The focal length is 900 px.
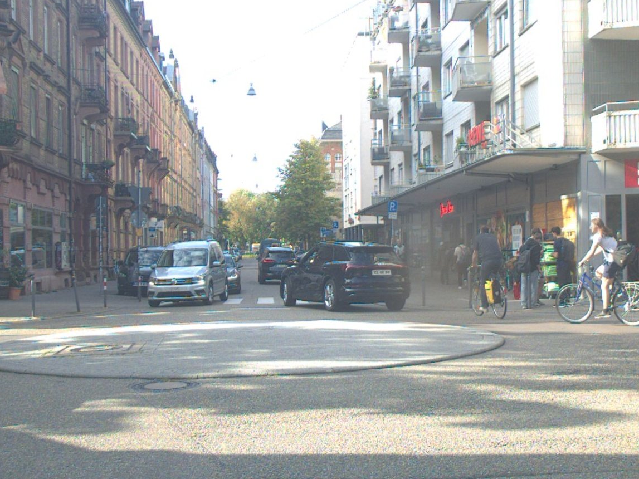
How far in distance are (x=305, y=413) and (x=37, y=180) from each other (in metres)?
27.7

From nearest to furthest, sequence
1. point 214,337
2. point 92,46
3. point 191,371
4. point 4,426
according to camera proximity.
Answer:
1. point 4,426
2. point 191,371
3. point 214,337
4. point 92,46

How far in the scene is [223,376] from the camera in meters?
10.1

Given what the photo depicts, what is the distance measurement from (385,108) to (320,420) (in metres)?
46.9

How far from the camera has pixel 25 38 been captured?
31548 mm

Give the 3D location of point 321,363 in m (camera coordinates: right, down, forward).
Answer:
(0.02, 1.42, 10.76)

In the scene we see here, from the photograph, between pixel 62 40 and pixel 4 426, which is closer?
pixel 4 426

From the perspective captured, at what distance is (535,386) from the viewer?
914 cm

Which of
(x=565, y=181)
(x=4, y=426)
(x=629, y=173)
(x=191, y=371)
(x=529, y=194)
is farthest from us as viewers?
(x=529, y=194)

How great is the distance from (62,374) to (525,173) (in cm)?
1901

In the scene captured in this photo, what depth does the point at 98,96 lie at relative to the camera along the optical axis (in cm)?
4307

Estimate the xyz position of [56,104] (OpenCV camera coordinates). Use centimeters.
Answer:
(-1070, -522, 3680)

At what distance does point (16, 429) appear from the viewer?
7.43 meters

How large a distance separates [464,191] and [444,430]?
28.9 m

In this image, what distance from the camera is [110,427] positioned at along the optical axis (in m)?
7.41

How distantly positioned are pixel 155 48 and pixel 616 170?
189 feet

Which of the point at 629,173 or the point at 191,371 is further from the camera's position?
the point at 629,173

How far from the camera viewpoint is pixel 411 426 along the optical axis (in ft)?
24.1

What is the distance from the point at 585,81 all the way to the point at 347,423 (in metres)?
17.3

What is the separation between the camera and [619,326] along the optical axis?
50.4ft

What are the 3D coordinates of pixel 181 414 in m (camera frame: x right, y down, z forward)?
(-1.23, 1.49, 8.06)

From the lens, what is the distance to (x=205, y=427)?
744cm

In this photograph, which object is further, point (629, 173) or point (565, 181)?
point (565, 181)
